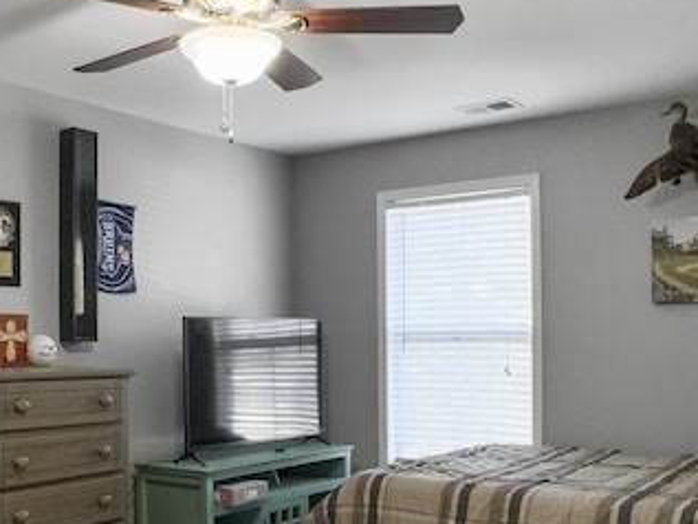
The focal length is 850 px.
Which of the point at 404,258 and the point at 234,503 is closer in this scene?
the point at 234,503

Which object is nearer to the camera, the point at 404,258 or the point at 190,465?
the point at 190,465

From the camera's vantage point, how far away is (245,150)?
200 inches

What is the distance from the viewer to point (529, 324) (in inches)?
181

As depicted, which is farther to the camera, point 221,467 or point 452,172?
point 452,172

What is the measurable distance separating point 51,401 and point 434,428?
236cm

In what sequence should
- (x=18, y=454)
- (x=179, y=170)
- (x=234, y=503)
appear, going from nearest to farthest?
(x=18, y=454) → (x=234, y=503) → (x=179, y=170)

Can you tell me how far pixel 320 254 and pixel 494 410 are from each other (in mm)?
1448

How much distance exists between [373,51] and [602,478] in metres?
1.91

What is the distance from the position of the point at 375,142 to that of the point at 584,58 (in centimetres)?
167

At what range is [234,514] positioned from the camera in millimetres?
4128

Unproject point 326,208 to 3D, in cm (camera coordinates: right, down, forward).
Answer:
(-14, -33, 530)

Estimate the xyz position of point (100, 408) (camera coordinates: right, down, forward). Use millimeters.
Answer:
(-1037, 609, 3425)

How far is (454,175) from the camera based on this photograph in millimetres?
4866

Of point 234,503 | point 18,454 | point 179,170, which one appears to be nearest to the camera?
point 18,454

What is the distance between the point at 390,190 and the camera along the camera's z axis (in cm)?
506

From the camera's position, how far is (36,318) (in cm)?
376

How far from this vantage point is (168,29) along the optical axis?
10.3 feet

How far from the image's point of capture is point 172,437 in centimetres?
440

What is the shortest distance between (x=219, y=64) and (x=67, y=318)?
1929 millimetres

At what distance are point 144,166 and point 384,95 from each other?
1283mm

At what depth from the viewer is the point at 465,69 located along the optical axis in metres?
3.72

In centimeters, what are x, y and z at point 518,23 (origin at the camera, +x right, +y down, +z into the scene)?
(61, -86, 321)
